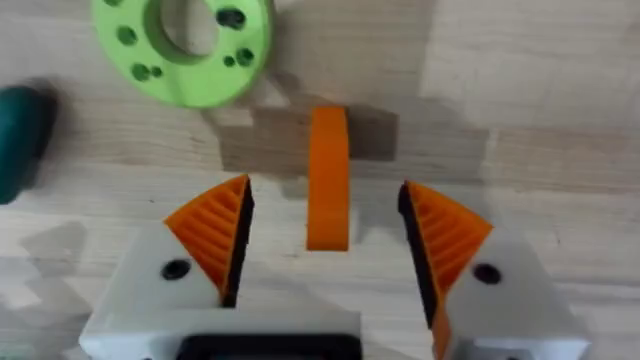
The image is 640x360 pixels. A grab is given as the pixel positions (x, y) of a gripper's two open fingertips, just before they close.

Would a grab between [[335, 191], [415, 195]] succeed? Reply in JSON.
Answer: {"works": false, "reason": "finger_hits_object"}

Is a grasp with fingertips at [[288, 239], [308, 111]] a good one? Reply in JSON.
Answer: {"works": false, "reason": "slips"}

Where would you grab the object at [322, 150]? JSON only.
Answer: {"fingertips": [[287, 180], [369, 181]]}

